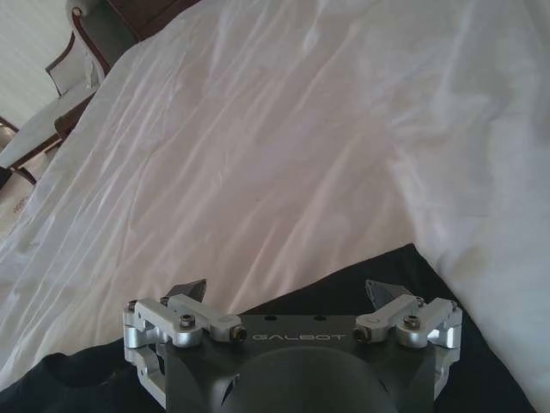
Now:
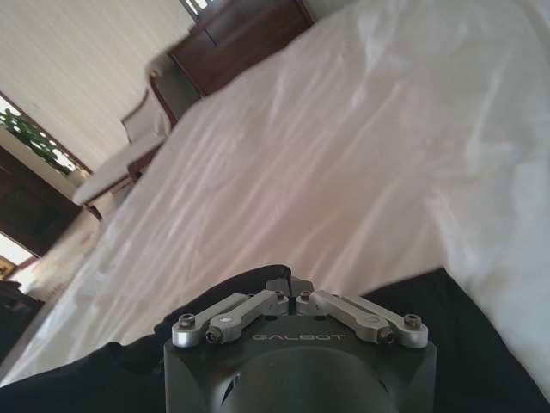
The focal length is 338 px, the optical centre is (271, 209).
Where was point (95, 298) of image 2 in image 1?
[15, 285]
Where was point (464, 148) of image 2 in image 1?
[431, 101]
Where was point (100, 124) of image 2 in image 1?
[20, 73]
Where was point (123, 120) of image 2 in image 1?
[48, 70]
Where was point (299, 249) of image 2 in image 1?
[246, 223]
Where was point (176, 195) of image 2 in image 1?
[107, 158]
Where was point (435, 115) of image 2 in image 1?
[397, 62]
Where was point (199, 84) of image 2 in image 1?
[134, 27]
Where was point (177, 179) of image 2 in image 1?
[108, 139]
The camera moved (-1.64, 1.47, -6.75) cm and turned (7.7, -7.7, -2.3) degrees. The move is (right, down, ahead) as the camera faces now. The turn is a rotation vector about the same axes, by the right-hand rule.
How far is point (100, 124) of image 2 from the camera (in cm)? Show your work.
Same point in image 1: (20, 73)
Lens distortion: small
Corrected for the turn = (20, 73) rotated by (-7.7, 7.7, 2.3) degrees = (97, 124)
Parallax in x = 97 - 100 = -3 px, too small to triangulate
Depth by eye ≈ 383.6 cm
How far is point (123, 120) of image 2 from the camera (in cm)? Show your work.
Same point in image 1: (48, 70)
Lens distortion: small
Corrected for the turn = (48, 70) rotated by (-7.7, 7.7, 2.3) degrees = (120, 122)
Parallax in x = 120 - 123 = -3 px, too small to triangulate
Depth by eye ≈ 371.3 cm
